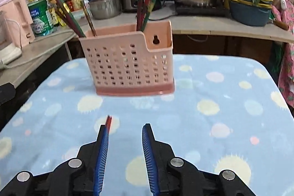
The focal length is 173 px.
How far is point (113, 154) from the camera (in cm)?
27.0
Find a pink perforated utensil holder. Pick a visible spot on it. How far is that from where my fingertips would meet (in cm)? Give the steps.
Where the fingertips would meet: pixel (126, 135), depth ~ 12.9 cm
Pink perforated utensil holder: pixel (131, 65), depth ~ 34.4 cm
Forward = object depth - fingertip depth = 34.4 - 12.9 = 21.5 cm
Right of the fingertips ~ 1.1 cm
Down from the fingertips ~ -8.1 cm
Total distance = sqrt(forward**2 + right**2 + down**2) = sqrt(21.5**2 + 1.1**2 + (-8.1)**2) = 23.0 cm
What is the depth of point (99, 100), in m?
0.393
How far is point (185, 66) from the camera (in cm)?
44.7
